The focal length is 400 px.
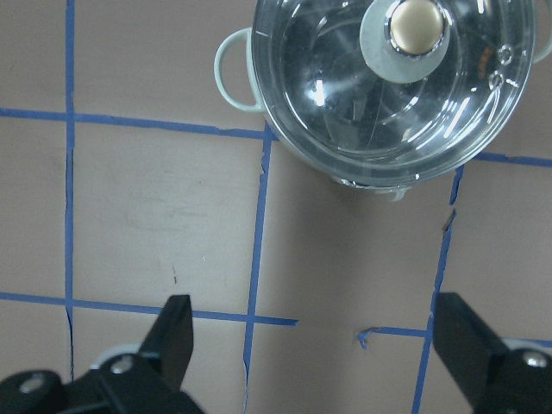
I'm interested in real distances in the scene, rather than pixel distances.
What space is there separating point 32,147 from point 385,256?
1.500 ft

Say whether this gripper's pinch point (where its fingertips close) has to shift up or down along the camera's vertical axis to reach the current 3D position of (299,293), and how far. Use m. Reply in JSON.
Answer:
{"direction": "down", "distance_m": 0.076}

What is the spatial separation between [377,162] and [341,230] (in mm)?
149

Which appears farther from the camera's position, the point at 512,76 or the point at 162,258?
the point at 162,258

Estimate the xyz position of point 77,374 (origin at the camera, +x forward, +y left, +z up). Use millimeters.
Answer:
(543, 278, -229)

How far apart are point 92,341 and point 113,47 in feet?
1.227

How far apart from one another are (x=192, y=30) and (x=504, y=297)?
1.688 ft

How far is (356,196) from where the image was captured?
50.2 cm

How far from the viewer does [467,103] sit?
37.4cm

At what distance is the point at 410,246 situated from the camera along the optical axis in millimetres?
514

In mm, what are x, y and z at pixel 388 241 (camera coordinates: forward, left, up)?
(513, -134, -46)

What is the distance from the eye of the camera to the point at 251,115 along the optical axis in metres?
0.484

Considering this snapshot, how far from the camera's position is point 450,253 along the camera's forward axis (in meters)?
0.516

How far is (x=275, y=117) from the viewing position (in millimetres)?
362

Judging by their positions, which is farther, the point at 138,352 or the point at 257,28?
the point at 257,28

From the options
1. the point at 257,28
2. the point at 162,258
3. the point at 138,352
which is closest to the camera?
the point at 138,352

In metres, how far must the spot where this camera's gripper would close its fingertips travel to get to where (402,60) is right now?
0.218

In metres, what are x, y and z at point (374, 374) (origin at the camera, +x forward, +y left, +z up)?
(0.545, -0.124, -0.229)

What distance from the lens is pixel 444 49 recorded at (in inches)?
12.13

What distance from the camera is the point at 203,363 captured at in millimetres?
541

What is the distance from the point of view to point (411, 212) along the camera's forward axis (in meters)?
0.506

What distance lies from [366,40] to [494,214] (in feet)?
1.030

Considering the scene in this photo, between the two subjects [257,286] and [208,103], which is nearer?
[208,103]

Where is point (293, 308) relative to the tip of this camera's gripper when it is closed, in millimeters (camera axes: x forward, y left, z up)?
(369, -2, -96)

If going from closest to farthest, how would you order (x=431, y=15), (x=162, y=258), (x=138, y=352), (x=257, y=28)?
(x=138, y=352)
(x=431, y=15)
(x=257, y=28)
(x=162, y=258)

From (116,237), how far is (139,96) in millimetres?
178

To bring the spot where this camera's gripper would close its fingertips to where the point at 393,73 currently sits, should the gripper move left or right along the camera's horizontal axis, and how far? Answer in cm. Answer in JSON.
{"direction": "right", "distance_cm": 7.4}
